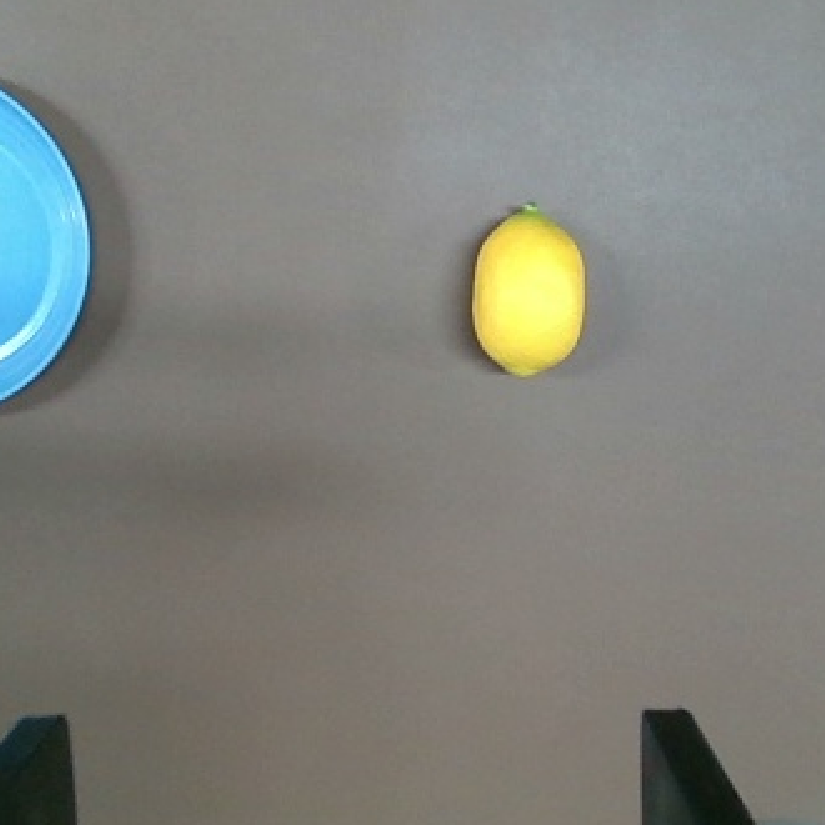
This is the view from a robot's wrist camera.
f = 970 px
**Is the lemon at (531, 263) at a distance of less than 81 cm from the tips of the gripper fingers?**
Yep

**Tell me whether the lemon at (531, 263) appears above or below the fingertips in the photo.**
Above

